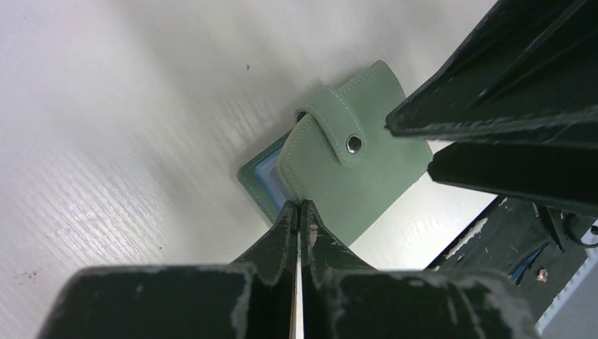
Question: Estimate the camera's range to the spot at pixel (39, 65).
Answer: about 13.1 cm

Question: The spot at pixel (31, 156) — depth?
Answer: about 13.2 cm

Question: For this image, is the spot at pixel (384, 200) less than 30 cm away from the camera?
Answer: yes

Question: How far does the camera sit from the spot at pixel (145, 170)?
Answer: about 14.8 cm

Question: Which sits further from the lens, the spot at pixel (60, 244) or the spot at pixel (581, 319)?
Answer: the spot at pixel (581, 319)

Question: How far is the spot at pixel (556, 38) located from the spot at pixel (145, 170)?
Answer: about 16.2 cm

